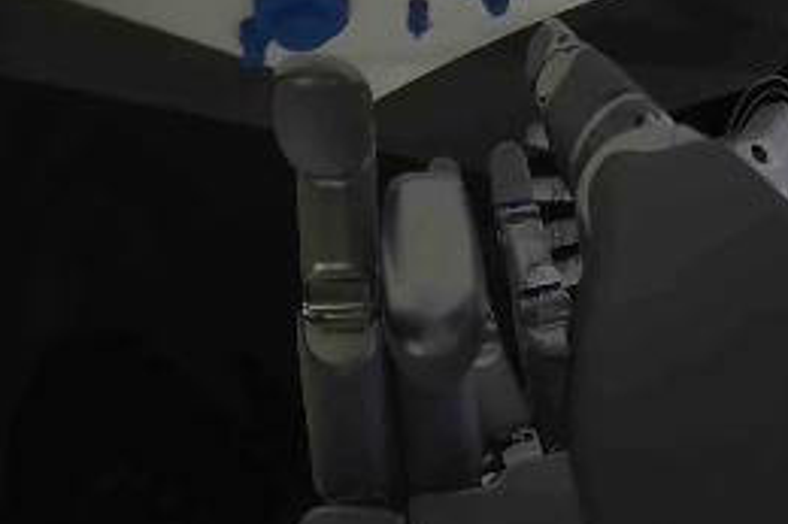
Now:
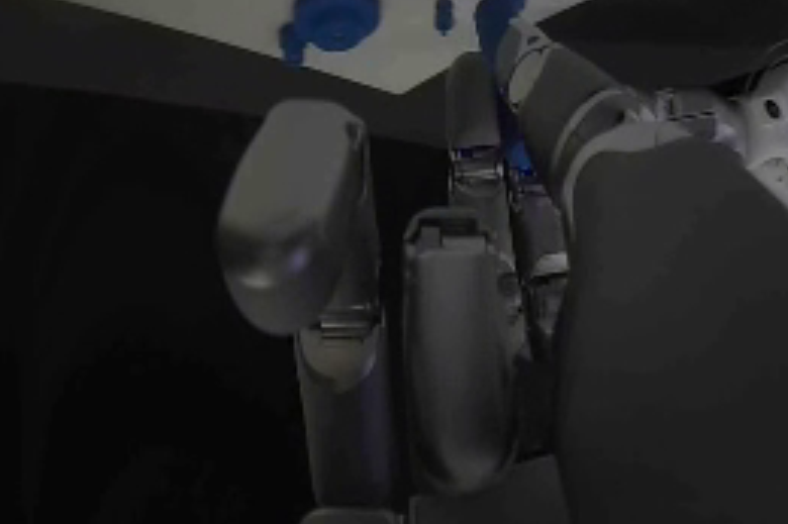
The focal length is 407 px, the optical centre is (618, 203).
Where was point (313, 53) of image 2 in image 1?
[276, 52]
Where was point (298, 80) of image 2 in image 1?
[262, 80]
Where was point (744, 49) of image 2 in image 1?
[731, 68]
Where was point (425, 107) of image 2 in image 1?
[398, 117]
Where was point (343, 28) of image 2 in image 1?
[309, 26]
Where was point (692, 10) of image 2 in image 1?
[682, 24]
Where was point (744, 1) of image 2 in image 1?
[735, 17]
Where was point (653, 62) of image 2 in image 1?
[638, 77]
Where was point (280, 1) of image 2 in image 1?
out of view
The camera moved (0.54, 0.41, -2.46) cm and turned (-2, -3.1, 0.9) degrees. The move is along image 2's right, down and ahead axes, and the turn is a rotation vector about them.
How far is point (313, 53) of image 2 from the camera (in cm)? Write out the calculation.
In image 1: (276, 52)
Lens distortion: too large to triangulate
Estimated depth ~ 26.4 cm
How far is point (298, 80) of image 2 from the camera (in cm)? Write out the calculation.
In image 1: (262, 80)
Lens distortion: too large to triangulate
Estimated depth ~ 28.6 cm
